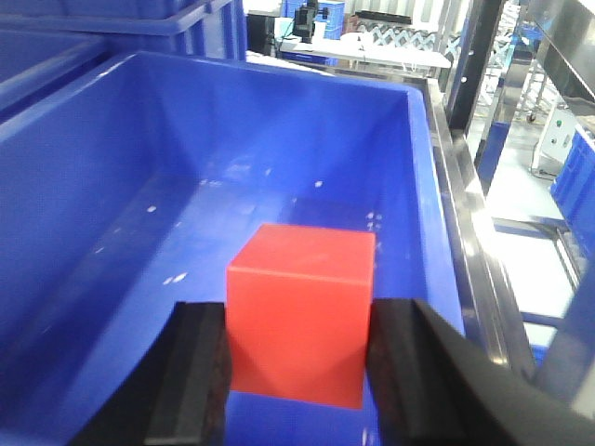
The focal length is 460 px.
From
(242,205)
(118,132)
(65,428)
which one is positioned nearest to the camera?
(65,428)

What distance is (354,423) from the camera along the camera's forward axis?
383 mm

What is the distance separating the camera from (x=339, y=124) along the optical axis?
0.564 metres

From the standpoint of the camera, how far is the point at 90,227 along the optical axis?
0.500 meters

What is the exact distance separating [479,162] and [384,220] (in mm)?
435

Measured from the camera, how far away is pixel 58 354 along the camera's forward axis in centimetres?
40.5

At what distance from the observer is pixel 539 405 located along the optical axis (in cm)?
7.0

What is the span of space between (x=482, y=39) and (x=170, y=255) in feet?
2.218

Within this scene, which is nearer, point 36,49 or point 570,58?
point 36,49

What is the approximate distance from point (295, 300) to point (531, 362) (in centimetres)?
41.5

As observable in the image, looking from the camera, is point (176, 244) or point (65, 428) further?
point (176, 244)

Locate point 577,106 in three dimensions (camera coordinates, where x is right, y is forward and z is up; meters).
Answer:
(0.357, 0.592, 0.129)

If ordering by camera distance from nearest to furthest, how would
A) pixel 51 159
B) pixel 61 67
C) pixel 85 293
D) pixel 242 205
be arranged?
pixel 51 159 < pixel 85 293 < pixel 61 67 < pixel 242 205

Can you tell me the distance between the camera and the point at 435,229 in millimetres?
312

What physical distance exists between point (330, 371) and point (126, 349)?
347mm

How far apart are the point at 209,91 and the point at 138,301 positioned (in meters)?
0.265

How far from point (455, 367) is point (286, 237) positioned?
0.061 m

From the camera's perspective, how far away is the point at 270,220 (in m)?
0.576

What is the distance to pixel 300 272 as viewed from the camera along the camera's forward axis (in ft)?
0.353

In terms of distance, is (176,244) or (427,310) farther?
(176,244)

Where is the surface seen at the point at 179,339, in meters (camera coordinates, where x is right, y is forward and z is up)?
(-0.024, 0.097, -0.028)

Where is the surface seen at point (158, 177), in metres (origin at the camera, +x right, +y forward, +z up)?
(-0.188, 0.630, 0.042)

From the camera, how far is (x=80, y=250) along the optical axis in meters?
0.488
